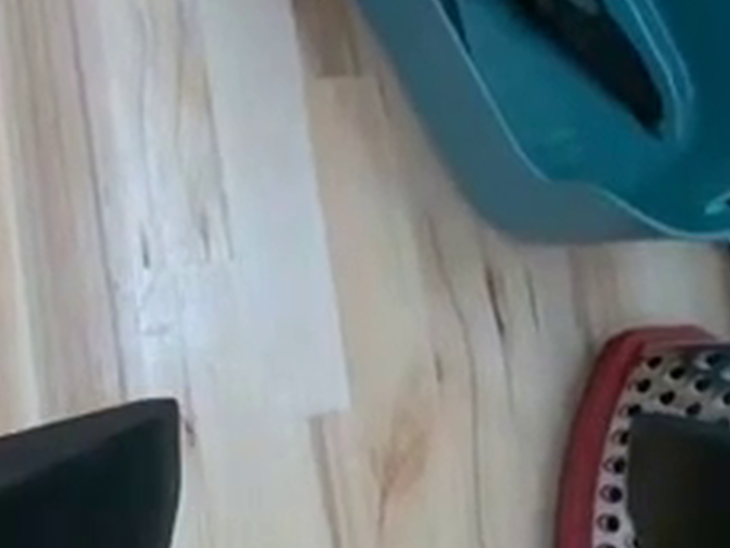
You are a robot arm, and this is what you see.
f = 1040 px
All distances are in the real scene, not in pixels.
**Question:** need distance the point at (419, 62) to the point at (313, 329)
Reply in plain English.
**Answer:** Estimated: 12.5 cm.

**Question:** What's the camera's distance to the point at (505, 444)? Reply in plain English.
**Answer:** Estimated at 48.0 cm.

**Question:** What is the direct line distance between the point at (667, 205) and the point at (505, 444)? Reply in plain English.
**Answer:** Roughly 13.3 cm in a straight line.

